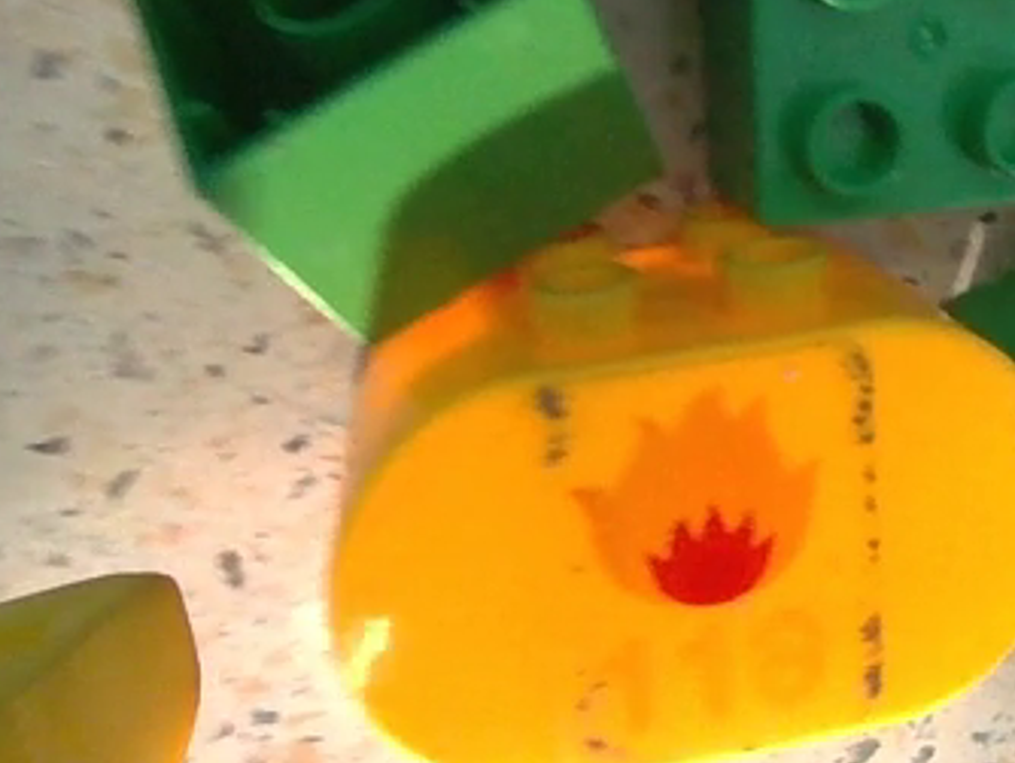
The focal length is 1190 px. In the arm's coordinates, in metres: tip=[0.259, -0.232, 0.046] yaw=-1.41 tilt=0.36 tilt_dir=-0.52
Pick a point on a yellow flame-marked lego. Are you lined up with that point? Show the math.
Yellow flame-marked lego: at (694, 503)
Spot straight below the gripper: (661, 620)
Gap right in the picture ≈ 0.003 m
Gap up in the picture ≈ 0.011 m
Picture right, in the arm's axes = (cos(yaw), sin(yaw)) = (cos(-1.41), sin(-1.41)) = (0.160, -0.987)
Picture up, in the arm's axes = (-sin(yaw), cos(yaw)) = (0.987, 0.160)
Move = gap right × picture right + gap up × picture up = 0.003 × (0.160, -0.987) + 0.011 × (0.987, 0.160) = (0.011, -0.001) m
New position = tip + move = (0.259, -0.232) + (0.011, -0.001) = (0.270, -0.233) m
Distance to move = √(0.011² + (-0.001)²) = 0.011 m
Lined up (within 0.02 m)? 0.011 < 0.02, so yes
